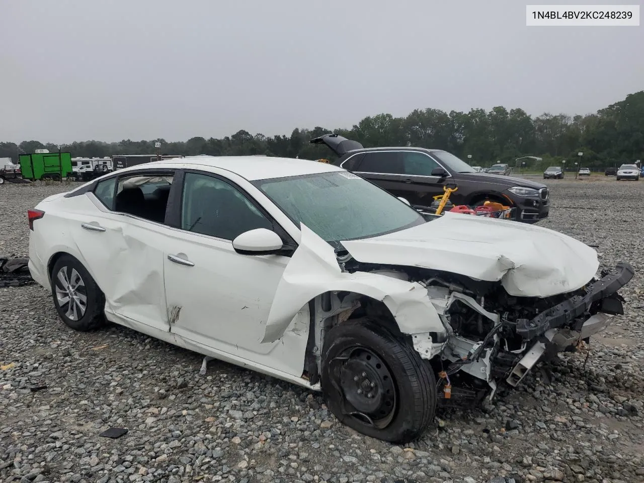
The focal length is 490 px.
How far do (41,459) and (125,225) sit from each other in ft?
6.08

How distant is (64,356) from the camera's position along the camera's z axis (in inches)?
162

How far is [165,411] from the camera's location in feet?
10.7

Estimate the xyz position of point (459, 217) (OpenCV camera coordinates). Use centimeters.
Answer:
(114, -20, 407)

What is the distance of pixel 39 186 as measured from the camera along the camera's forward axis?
32.5 m

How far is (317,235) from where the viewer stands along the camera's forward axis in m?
3.09

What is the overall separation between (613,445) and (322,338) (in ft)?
5.82

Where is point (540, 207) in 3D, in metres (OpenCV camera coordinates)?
(3.86, -0.61, 8.66)

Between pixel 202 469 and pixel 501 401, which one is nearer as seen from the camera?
pixel 202 469

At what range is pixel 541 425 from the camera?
3014 mm

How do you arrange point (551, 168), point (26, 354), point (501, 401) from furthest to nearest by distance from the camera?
1. point (551, 168)
2. point (26, 354)
3. point (501, 401)

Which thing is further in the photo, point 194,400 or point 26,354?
point 26,354

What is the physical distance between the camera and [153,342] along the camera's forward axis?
438 centimetres

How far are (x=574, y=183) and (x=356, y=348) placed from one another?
3690cm

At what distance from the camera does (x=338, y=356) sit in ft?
9.52

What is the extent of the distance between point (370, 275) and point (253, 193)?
1109mm

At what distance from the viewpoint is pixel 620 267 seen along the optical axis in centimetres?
343

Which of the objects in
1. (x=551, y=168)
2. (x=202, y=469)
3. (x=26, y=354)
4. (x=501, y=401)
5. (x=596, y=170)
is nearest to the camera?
(x=202, y=469)

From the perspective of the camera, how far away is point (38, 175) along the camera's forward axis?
35.7m

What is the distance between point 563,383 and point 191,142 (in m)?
25.4

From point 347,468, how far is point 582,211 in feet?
48.1

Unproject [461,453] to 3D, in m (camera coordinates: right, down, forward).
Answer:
(0.78, 1.19, 2.76)

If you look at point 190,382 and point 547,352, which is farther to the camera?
point 190,382
